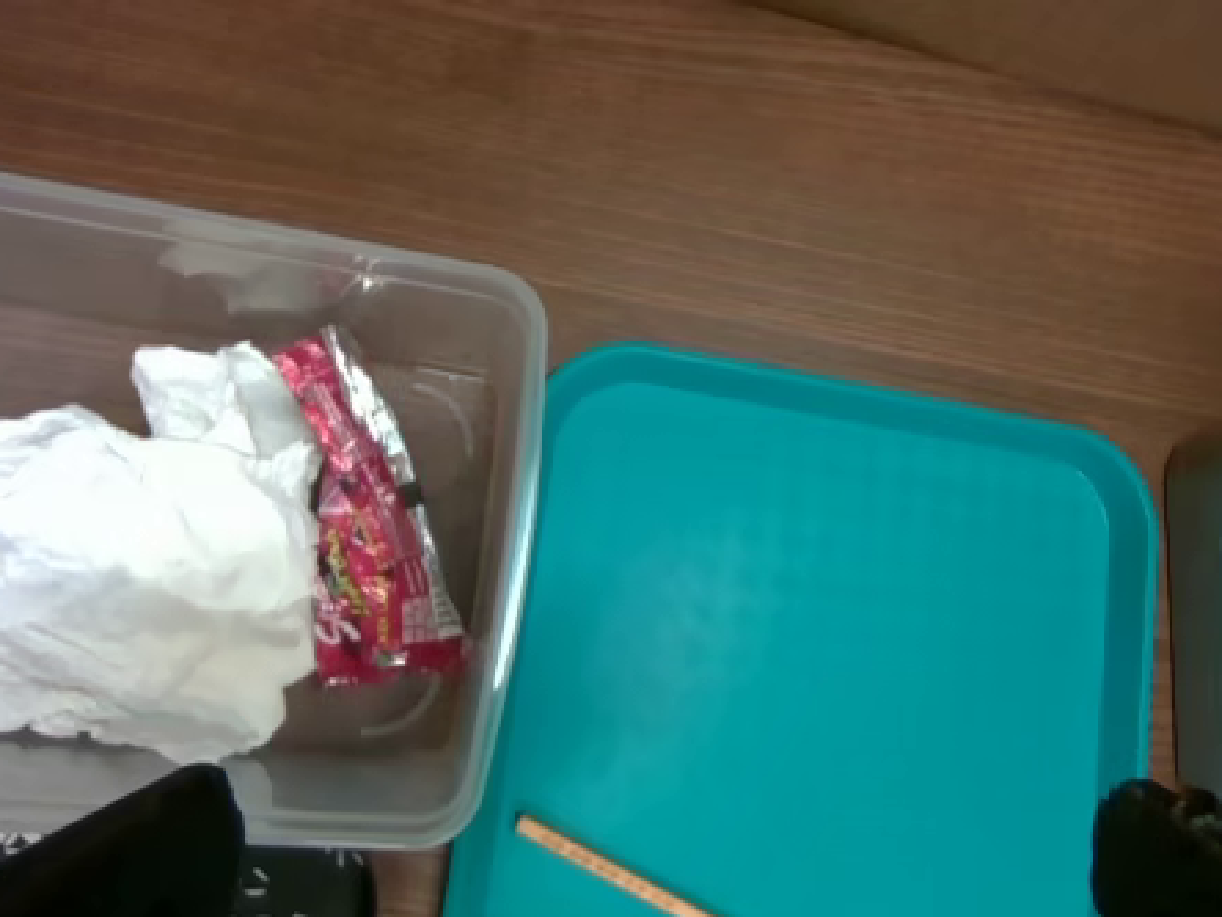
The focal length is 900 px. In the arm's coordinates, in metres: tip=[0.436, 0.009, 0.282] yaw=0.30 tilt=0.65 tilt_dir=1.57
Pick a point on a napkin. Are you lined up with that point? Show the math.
Napkin: at (78, 563)
Spot straight below the gripper: (515, 684)
Offset right in the picture ≈ -0.163 m
Offset up in the picture ≈ 0.045 m
Picture right, in the arm's axes = (cos(yaw), sin(yaw)) = (cos(0.30), sin(0.30)) = (0.955, 0.296)
Picture up, in the arm's axes = (-sin(yaw), cos(yaw)) = (-0.296, 0.955)
Move = offset right · picture right + offset up · picture up = -0.163 · (0.955, 0.296) + 0.045 · (-0.296, 0.955) = (-0.169, -0.005) m
Goal = tip + move = (0.436, 0.009) + (-0.169, -0.005) = (0.267, 0.004) m
Distance to move = √((-0.169)² + (-0.005)²) = 0.169 m
Lined up (within 0.02 m)? 0.169 ≥ 0.02, so no
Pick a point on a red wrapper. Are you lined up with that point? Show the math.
Red wrapper: at (364, 524)
Spot straight below the gripper: (515, 684)
Offset right in the picture ≈ -0.062 m
Offset up in the picture ≈ 0.062 m
Picture right, in the arm's axes = (cos(yaw), sin(yaw)) = (cos(0.30), sin(0.30)) = (0.955, 0.296)
Picture up, in the arm's axes = (-sin(yaw), cos(yaw)) = (-0.296, 0.955)
Move = offset right · picture right + offset up · picture up = -0.062 · (0.955, 0.296) + 0.062 · (-0.296, 0.955) = (-0.078, 0.041) m
Goal = tip + move = (0.436, 0.009) + (-0.078, 0.041) = (0.358, 0.050) m
Distance to move = √((-0.078)² + 0.041²) = 0.088 m
Lined up (within 0.02 m)? 0.088 ≥ 0.02, so no
